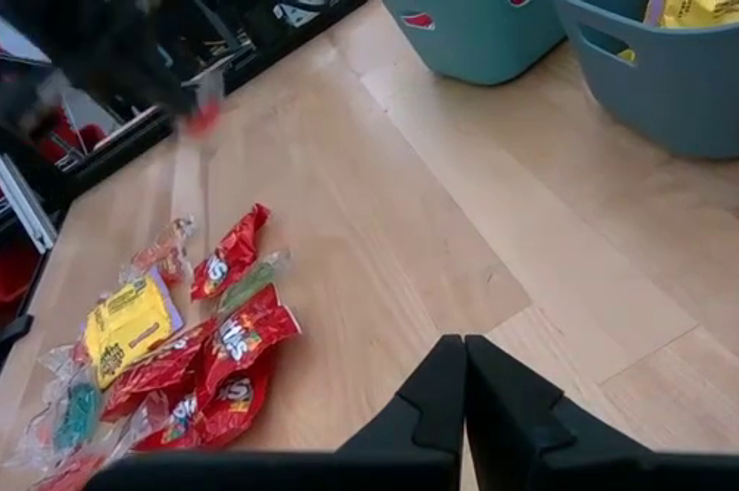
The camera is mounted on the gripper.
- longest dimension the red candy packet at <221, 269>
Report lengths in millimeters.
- 83 millimeters
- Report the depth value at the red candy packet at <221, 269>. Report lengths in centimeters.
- 35.6 centimeters
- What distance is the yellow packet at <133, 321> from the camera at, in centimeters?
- 35.9 centimeters
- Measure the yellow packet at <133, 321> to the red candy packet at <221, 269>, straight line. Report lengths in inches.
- 3.1 inches
